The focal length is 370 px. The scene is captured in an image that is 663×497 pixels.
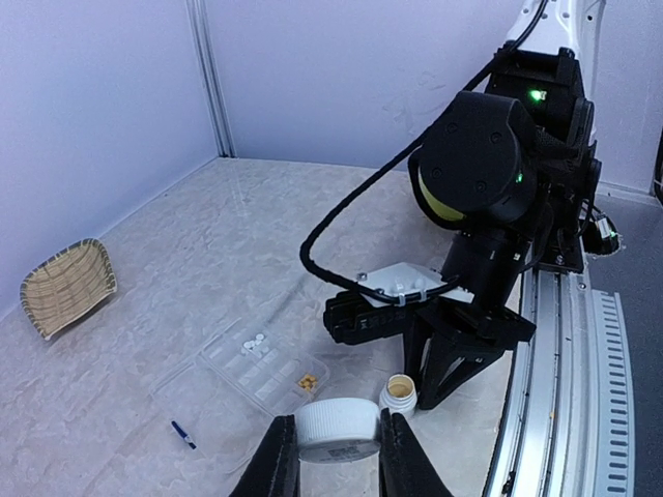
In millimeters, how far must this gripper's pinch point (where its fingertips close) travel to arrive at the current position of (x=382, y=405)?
199

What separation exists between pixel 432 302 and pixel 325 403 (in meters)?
0.17

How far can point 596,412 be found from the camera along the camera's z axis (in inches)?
9.49

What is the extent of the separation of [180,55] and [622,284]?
949mm

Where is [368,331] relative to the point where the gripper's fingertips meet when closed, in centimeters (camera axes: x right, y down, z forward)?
(2.1, 0.1, 12.9)

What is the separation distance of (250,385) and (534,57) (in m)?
0.37

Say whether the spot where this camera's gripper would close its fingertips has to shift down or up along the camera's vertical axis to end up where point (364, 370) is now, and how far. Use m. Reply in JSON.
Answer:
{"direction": "down", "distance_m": 0.063}

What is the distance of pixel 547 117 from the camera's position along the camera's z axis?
8.38 inches

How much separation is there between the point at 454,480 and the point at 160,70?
0.88 metres

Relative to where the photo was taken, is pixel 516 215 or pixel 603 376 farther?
pixel 603 376

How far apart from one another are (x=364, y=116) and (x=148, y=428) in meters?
0.68

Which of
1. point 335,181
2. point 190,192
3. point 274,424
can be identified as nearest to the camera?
point 274,424

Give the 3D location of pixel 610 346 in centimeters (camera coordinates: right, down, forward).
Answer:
(28.6, 10.0, 29.2)

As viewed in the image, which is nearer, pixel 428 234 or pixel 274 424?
pixel 274 424

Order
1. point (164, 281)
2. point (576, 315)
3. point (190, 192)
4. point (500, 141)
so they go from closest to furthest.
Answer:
point (500, 141) < point (576, 315) < point (164, 281) < point (190, 192)

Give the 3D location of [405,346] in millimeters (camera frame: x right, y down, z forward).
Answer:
(58, 77, 281)

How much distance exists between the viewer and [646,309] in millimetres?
316

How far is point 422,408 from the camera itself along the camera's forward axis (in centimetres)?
27.3

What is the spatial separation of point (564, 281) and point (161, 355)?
1.566 feet

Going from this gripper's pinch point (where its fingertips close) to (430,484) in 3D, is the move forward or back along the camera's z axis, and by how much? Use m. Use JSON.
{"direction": "back", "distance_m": 0.034}

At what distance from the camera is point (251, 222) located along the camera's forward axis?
57.9 centimetres

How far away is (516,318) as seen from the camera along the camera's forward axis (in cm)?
23.1

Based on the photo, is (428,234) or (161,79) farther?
(161,79)

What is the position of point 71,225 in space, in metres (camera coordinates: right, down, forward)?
(-0.498, -0.046, 0.577)

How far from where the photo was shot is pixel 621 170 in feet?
1.74

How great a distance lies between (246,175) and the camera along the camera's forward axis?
0.74 metres

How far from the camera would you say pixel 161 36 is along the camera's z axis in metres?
0.66
